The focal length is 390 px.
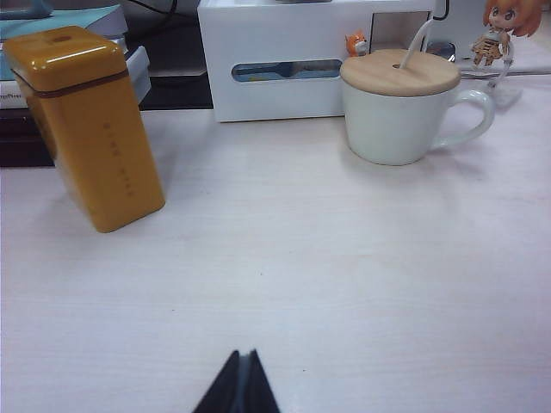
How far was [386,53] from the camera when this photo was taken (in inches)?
14.48

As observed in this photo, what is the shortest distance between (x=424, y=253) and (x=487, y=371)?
0.291 feet

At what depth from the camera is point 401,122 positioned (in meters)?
0.333

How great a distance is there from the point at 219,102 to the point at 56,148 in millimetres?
199

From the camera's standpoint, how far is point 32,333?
238 mm

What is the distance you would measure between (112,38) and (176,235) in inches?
12.38

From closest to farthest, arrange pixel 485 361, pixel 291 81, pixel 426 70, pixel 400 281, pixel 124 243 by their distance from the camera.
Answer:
pixel 485 361, pixel 400 281, pixel 124 243, pixel 426 70, pixel 291 81

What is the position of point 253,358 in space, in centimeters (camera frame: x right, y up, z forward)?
(-1.5, -8.6, 22.0)

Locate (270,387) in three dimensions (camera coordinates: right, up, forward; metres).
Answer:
(-0.005, -0.096, 0.207)

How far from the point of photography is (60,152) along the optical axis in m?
0.271

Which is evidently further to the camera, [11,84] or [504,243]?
[11,84]

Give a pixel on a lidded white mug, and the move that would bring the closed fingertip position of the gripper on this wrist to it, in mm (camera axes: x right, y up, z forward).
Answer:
(405, 107), offset (111, 117, 225)

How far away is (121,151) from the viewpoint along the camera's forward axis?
0.929ft

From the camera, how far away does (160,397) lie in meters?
0.206

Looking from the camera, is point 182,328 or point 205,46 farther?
point 205,46

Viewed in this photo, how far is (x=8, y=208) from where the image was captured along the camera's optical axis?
33.6cm

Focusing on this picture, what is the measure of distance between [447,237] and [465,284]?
46mm

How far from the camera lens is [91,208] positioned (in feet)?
0.966
